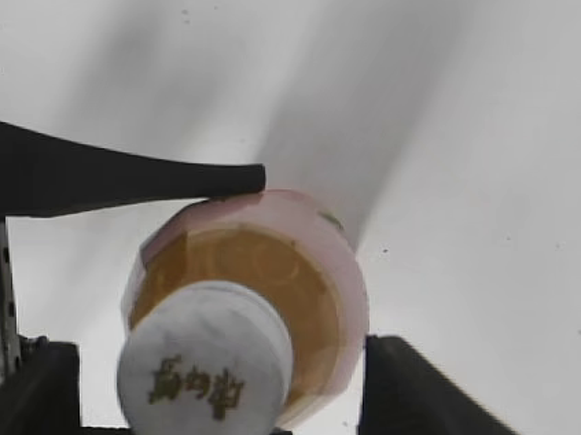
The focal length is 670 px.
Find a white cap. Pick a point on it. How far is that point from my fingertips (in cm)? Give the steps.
Where the fingertips would meet: at (222, 388), depth ≈ 12.1 cm
White cap: at (205, 365), depth ≈ 11.5 cm
Forward = object depth - fingertip depth = 11.5 - 12.1 = -0.6 cm
Right of the fingertips ≈ -0.3 cm
Down from the fingertips ≈ -0.5 cm
Distance = √(forward² + right² + down²) = √((-0.6)² + (-0.3)² + (-0.5)²) = 0.8 cm
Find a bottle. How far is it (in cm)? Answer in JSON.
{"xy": [245, 306], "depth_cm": 11.9}
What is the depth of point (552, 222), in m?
0.310
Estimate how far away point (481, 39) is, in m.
0.306
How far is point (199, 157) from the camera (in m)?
0.335
